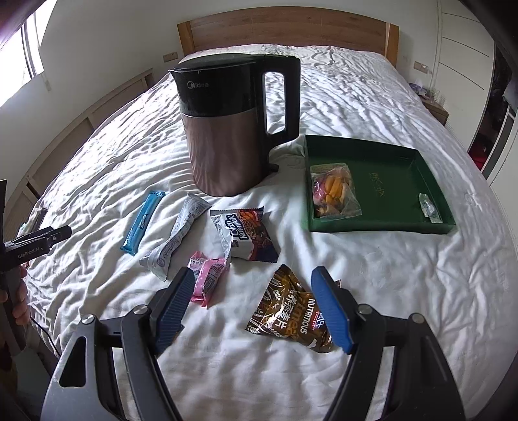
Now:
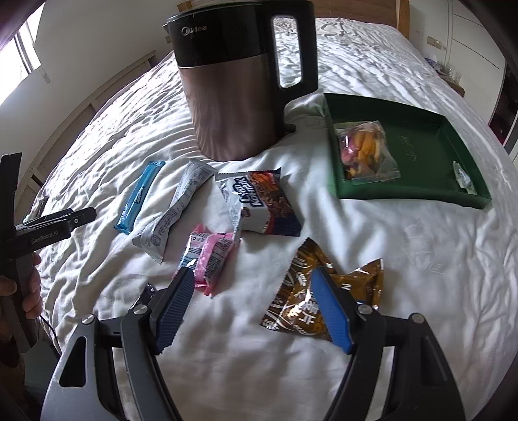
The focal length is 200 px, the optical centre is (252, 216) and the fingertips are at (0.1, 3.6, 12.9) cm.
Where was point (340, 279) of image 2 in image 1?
[307, 296]
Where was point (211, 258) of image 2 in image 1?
[207, 278]
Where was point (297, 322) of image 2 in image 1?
[274, 327]
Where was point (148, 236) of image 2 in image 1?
[154, 259]
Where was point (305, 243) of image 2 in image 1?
[280, 268]
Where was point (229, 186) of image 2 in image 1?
[222, 221]
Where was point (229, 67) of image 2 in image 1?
[225, 120]
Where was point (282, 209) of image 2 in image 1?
[263, 241]
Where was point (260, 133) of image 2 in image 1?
[248, 174]
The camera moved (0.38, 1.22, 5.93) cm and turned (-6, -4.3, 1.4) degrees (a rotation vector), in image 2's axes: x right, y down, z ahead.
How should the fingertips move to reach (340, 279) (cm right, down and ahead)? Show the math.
Match in image 1: (307, 296)
Lens distortion: too large to triangulate
Depth ≈ 16.2 cm
Right of the camera ≈ 8.0 cm
Down from the camera ≈ 5.7 cm
Offset = (right, down, depth) - fingertips = (8.0, 5.7, 16.2) - (0.1, 3.6, 12.9) = (7.9, 2.1, 3.3) cm
Would the fingertips close on that exact spot? no
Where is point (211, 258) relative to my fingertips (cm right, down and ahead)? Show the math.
Match in image 1: (207, 278)
Lens distortion: too large to triangulate
Depth ≈ 19.1 cm
Right of the camera ≈ -4.1 cm
Down from the camera ≈ 4.1 cm
Offset = (right, down, depth) - fingertips = (-4.1, 4.1, 19.1) - (0.1, 3.6, 12.9) = (-4.2, 0.5, 6.2) cm
Would the fingertips close on that exact spot? no
